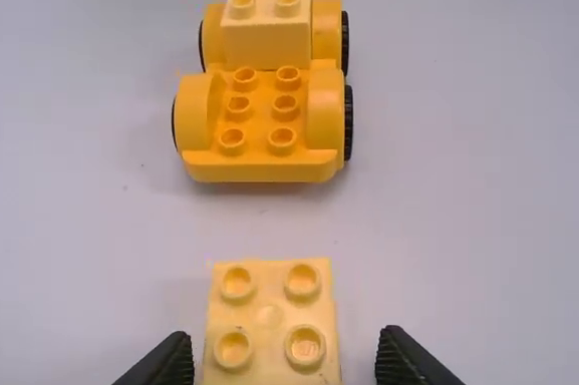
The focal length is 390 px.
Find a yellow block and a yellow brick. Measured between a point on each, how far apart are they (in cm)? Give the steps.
Yellow block: at (248, 124), depth ≈ 13.4 cm
Yellow brick: at (266, 23), depth ≈ 13.7 cm
Gap in the image plane ≈ 3.7 cm
Depth gap = 13.7 − 13.4 = 0.3 cm
Total distance = √(gap in the image plane² + depth gap²) = √(3.7² + 0.3²) = 3.7 cm
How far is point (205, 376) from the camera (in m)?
0.086
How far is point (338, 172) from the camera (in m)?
0.145
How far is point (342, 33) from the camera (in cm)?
15.4
